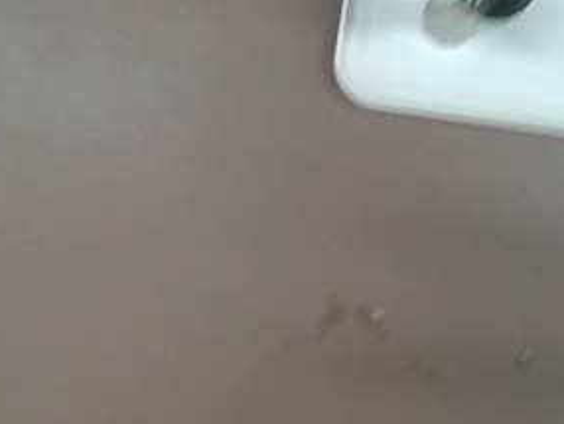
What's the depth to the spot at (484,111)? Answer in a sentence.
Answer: The distance between the camera and the spot at (484,111) comes out to 23 inches.
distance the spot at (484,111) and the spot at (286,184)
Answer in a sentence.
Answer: As the crow flies, the spot at (484,111) to the spot at (286,184) is 6 inches.
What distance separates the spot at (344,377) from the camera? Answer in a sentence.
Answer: In this image, the depth of the spot at (344,377) is roughly 23 inches.
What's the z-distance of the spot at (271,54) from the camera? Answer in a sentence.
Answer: The spot at (271,54) appears at a camera distance of 23 inches.
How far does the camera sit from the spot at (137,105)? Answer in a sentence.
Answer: The spot at (137,105) has a depth from the camera of 23 inches.
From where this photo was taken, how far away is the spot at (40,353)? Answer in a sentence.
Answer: From the viewpoint of this photo, the spot at (40,353) is 23 inches away.
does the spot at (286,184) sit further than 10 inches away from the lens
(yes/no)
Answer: yes
